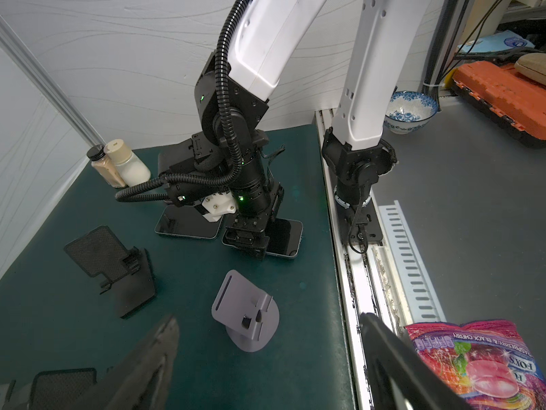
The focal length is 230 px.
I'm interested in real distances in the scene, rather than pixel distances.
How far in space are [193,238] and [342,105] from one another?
1.193 feet

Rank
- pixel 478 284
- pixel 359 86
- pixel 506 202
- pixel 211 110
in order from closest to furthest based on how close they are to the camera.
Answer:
pixel 211 110 < pixel 359 86 < pixel 478 284 < pixel 506 202

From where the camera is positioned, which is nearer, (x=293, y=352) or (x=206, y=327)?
(x=293, y=352)

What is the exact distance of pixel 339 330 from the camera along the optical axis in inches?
13.42

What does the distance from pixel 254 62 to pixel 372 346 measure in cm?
21.6

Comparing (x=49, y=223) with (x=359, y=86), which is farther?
(x=49, y=223)

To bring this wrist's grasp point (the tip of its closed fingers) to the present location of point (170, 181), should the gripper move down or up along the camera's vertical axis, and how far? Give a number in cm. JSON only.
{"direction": "up", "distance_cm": 7.4}

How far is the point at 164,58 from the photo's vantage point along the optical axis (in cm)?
56.1

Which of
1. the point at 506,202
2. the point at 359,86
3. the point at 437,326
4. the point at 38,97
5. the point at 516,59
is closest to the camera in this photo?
the point at 359,86

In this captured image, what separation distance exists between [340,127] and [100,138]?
31.58 inches

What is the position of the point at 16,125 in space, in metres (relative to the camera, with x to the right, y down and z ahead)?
(-0.640, -0.184, 0.548)

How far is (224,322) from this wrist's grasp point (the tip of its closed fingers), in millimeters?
212

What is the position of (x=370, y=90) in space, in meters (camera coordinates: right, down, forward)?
(0.116, -0.129, 0.273)

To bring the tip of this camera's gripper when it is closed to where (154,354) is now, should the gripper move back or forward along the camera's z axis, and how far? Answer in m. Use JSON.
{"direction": "back", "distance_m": 0.021}

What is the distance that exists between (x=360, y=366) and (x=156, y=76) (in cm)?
73.2

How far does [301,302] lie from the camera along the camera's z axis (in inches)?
14.61

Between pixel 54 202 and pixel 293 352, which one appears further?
pixel 54 202

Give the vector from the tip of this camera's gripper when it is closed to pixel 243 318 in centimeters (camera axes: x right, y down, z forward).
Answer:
(-3.7, 9.4, 21.6)

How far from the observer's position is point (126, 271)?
1.319 feet

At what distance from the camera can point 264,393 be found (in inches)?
12.32

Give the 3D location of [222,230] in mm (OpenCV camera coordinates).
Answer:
(-105, 47, 477)

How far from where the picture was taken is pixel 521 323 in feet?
1.02

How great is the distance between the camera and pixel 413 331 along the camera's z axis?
0.30 m

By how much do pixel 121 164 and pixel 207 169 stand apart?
40.0 centimetres

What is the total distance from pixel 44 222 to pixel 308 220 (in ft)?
2.22

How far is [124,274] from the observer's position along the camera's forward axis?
0.40 meters

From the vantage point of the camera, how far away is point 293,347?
337 millimetres
